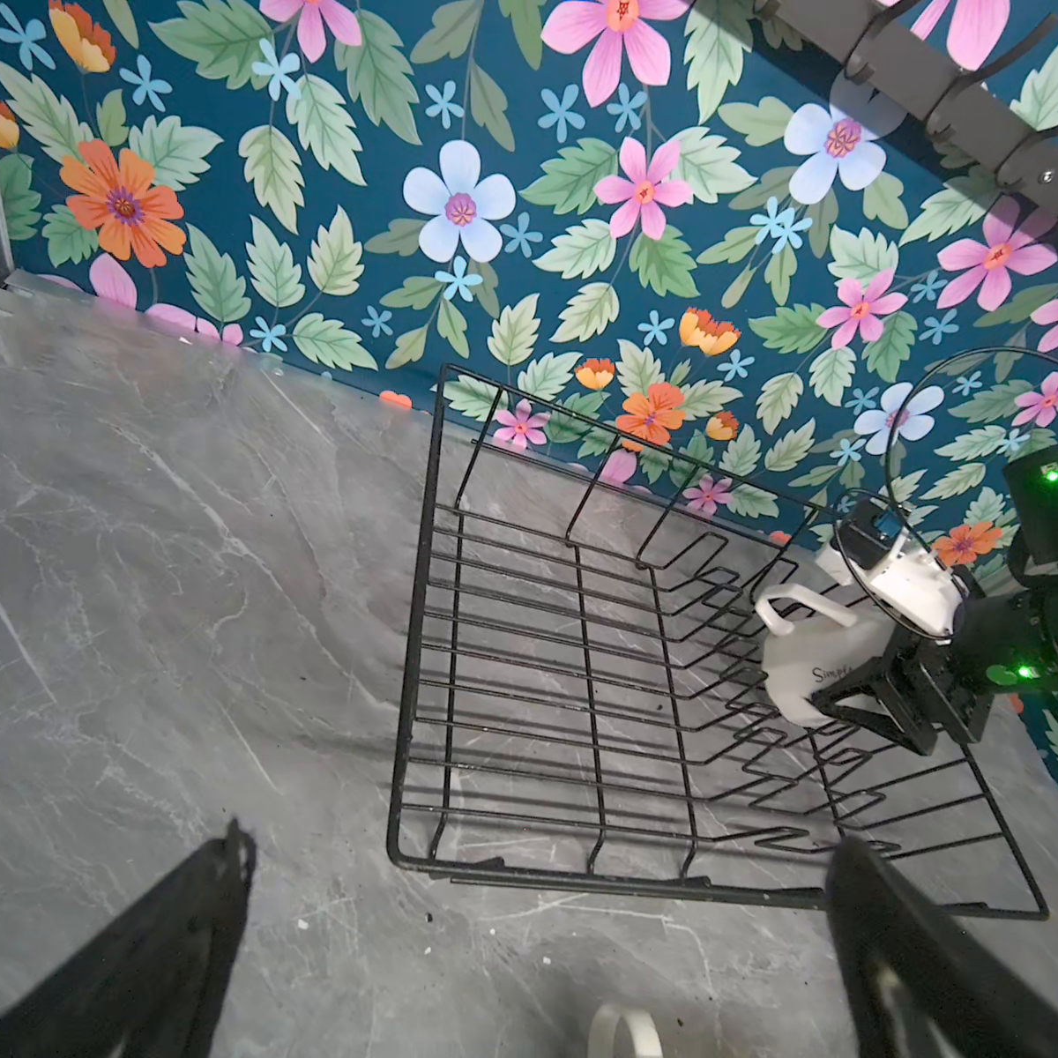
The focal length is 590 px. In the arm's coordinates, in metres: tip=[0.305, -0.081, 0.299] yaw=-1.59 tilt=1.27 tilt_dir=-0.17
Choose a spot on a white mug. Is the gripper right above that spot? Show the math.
White mug: at (810, 651)
Where the gripper would land: below the picture
Offset right in the picture: about 0.319 m
Offset up in the picture: about 0.229 m
Picture right, in the arm's axes = (cos(yaw), sin(yaw)) = (cos(-1.59), sin(-1.59)) = (-0.019, -1.000)
Picture up, in the arm's axes = (-sin(yaw), cos(yaw)) = (1.000, -0.019)
Move = offset right * picture right + offset up * picture up = 0.319 * (-0.019, -1.000) + 0.229 * (1.000, -0.019) = (0.223, -0.323) m
New position = tip + move = (0.305, -0.081) + (0.223, -0.323) = (0.528, -0.404) m
Distance to move = sqrt(0.223^2 + (-0.323)^2) = 0.393 m
Lined up (within 0.02 m)? 0.393 >= 0.02, so no
